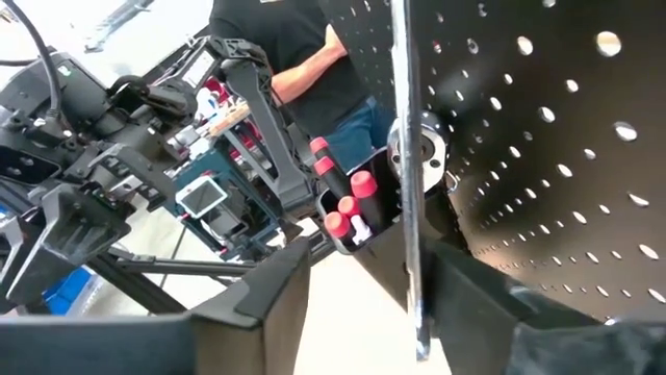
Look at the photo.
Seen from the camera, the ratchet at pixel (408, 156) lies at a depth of 9.0 centimeters.
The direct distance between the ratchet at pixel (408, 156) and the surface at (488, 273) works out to 3.5 centimeters.
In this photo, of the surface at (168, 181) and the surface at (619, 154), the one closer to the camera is the surface at (619, 154).
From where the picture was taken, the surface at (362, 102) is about 105.2 centimeters away.
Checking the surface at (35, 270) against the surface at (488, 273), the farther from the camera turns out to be the surface at (35, 270).
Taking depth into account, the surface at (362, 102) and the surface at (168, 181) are 85.5 centimeters apart.
